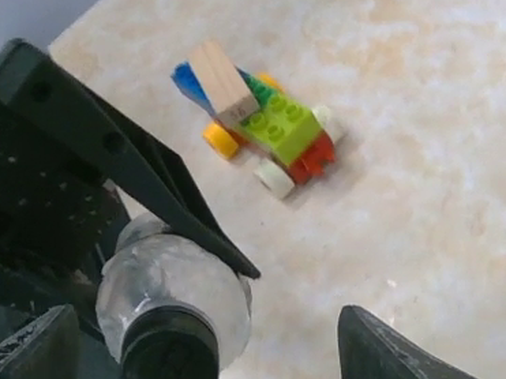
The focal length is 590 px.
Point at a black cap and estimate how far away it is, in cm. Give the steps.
Location: (171, 366)
Opposite edges: (120, 362), (218, 362)
Size in pixels = 218 - 120 = 98 px
Physical size ≈ 2.8 cm
Distance from the camera = focal length * physical size / size in pixels = 590 * 2.8 / 98 = 16.9 cm
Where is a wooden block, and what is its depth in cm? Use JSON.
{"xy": [235, 104], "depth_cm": 35.0}
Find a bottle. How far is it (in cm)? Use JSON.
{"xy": [175, 299], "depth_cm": 19.1}
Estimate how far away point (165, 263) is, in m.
0.207
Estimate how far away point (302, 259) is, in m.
0.354
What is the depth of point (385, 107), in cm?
38.0
